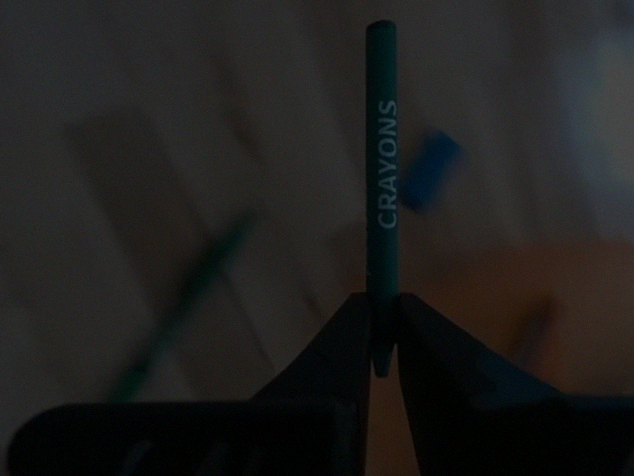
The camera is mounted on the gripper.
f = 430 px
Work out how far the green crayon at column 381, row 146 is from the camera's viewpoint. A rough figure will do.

95 mm

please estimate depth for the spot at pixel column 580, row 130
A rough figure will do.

285 mm

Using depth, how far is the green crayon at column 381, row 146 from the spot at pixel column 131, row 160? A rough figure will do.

166 mm

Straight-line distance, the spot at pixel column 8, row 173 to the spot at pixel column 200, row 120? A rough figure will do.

91 mm

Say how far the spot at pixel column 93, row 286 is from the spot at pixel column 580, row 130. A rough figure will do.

319 mm

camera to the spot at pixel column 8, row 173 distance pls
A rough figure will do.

208 mm

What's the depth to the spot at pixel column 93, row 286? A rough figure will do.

220 mm

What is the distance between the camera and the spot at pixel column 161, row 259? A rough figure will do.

227 mm

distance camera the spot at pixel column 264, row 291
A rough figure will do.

241 mm

